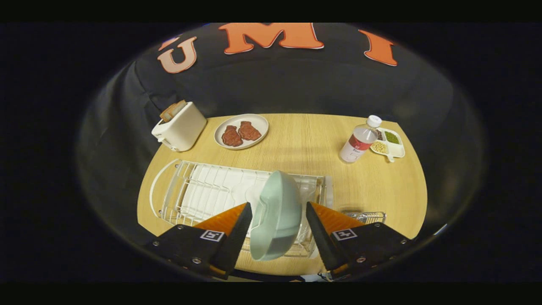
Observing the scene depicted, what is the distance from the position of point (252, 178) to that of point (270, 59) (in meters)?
0.43

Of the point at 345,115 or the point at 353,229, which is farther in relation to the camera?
the point at 345,115

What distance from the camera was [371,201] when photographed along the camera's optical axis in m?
0.30

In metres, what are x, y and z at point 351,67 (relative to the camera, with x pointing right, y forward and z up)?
(0.249, 0.304, 0.341)

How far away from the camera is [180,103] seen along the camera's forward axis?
1.285 ft

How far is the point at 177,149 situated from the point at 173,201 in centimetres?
23.0

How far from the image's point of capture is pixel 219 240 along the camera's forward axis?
0.224 ft

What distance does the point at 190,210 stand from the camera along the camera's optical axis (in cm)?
33.2

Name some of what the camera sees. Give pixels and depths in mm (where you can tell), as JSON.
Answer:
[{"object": "white dish rack", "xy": [203, 192], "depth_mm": 361}, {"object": "pale plate", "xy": [277, 214]}, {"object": "white toaster", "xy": [180, 127], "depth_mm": 393}, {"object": "divided snack tray", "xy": [389, 143], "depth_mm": 360}, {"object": "round-cornered wooden table", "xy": [305, 148], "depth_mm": 416}, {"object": "water bottle", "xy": [359, 140]}]

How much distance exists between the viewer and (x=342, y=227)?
0.09 metres

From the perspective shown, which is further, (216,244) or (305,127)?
(305,127)

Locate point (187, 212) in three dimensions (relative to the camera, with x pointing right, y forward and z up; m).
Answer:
(-0.265, 0.328, -0.190)

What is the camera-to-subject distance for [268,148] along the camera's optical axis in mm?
432

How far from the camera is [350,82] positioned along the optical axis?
14.25 inches

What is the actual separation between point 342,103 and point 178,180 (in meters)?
0.69

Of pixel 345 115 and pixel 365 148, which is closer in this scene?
pixel 365 148

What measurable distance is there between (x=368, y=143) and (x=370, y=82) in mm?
306

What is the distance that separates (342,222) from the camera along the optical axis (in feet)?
0.31
